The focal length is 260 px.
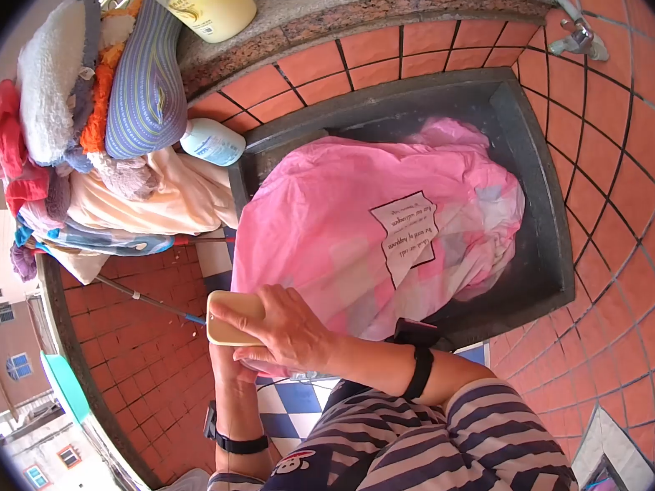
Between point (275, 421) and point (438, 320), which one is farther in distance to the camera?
point (275, 421)

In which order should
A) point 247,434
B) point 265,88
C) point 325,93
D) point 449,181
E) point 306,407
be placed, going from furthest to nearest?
point 306,407
point 449,181
point 325,93
point 265,88
point 247,434

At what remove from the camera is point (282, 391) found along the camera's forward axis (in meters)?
1.324

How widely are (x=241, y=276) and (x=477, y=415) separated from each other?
0.369 m

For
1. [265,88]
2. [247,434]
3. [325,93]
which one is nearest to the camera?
[247,434]

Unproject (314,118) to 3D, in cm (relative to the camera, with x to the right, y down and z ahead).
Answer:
(-2.9, -26.2, 48.3)

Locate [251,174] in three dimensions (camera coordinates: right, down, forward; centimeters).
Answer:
(-18.2, -16.9, 57.7)

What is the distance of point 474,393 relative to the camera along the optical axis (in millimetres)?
230

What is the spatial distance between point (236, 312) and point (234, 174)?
13.80 inches

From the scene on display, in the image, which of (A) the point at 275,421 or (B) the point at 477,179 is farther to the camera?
(A) the point at 275,421

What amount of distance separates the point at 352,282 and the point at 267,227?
0.169 metres

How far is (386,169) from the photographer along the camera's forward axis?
51.5 cm

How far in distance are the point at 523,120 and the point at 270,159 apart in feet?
1.910

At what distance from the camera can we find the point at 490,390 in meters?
0.225

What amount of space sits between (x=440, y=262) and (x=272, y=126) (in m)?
0.461

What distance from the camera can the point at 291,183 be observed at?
0.450 meters

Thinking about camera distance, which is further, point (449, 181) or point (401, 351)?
point (449, 181)

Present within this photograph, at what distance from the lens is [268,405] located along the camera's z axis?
1330mm

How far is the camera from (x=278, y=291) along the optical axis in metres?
0.325

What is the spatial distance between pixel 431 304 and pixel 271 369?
1.104 feet

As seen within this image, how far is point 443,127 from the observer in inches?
20.08

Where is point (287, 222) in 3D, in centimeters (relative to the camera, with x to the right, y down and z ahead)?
(-6.8, -3.9, 42.6)

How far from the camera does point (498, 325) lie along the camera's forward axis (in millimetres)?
432
